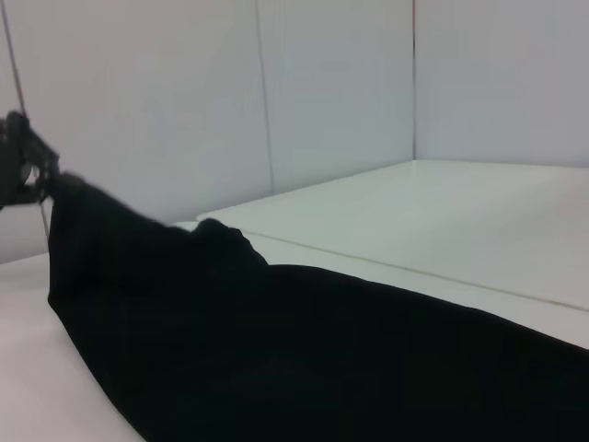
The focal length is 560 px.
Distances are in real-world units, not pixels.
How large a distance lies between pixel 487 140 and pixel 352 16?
1.161 feet

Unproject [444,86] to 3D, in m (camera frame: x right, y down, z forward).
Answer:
(0.294, -0.276, 1.136)

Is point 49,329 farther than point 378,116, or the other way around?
point 378,116

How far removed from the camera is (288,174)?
101.1 cm

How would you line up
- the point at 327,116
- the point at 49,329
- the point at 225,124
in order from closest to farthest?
the point at 49,329, the point at 225,124, the point at 327,116

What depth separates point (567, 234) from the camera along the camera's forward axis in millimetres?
628

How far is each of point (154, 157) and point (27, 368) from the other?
0.466 m

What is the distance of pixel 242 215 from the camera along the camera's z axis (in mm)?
865

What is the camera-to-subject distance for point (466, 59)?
3.566ft

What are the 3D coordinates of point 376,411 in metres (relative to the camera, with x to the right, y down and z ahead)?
(0.044, 0.108, 0.320)

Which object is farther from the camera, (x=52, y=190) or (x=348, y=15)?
(x=348, y=15)

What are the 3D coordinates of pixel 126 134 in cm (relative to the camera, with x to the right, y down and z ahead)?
(-24.8, -12.5, 80.1)

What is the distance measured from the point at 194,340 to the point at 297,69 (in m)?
0.665

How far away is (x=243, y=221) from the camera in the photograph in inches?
32.13

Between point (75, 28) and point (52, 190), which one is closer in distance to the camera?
point (52, 190)

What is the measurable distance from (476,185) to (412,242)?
34.1 cm

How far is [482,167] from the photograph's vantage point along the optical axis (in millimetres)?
1084

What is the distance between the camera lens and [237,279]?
536mm

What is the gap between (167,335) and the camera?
430 mm

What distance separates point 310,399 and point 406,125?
939mm

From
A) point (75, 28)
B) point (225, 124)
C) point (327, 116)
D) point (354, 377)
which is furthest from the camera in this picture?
point (327, 116)

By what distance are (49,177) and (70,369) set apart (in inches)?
9.89

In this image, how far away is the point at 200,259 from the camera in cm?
57.1
